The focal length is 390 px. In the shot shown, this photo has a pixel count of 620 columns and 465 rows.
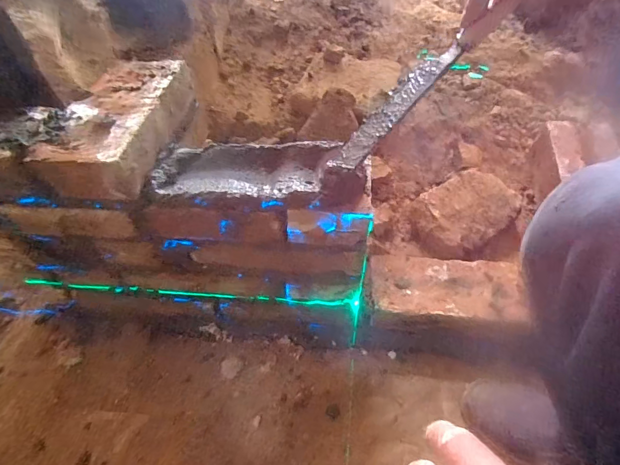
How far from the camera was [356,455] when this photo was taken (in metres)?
0.53

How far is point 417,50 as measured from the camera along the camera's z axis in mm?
1089

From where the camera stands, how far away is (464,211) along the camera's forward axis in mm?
757

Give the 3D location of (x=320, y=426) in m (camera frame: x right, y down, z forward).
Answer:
(0.016, 0.283, 0.562)

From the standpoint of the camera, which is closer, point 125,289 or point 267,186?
point 267,186

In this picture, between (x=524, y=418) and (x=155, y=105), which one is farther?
(x=524, y=418)

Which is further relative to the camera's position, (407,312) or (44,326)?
(44,326)

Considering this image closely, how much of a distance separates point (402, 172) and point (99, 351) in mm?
695

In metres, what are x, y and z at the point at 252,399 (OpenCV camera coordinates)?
(-0.088, 0.256, 0.591)

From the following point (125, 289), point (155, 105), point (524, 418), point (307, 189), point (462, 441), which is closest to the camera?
point (462, 441)

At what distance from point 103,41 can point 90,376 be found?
527mm

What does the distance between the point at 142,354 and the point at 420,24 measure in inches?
45.87

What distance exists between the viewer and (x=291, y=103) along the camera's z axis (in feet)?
2.99

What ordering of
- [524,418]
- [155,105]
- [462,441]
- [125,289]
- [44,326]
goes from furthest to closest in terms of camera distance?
1. [44,326]
2. [125,289]
3. [524,418]
4. [155,105]
5. [462,441]

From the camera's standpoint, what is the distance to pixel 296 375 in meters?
0.61

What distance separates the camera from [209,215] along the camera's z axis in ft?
1.46

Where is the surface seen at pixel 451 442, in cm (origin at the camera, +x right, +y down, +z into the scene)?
(7.7, 11.4, 20.9)

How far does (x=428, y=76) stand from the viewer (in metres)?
0.35

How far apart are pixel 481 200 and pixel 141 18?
0.78m

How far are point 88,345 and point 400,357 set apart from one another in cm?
52.6

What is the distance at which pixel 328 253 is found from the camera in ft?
1.58

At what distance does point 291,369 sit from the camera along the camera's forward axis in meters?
0.61

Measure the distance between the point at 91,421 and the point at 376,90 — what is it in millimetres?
844
